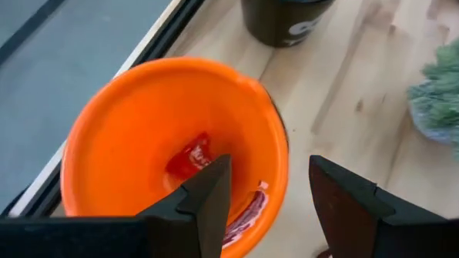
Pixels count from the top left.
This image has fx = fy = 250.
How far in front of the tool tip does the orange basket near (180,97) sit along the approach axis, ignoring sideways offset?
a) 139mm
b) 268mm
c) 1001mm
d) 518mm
a
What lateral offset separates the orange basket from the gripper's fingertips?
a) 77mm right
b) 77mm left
b
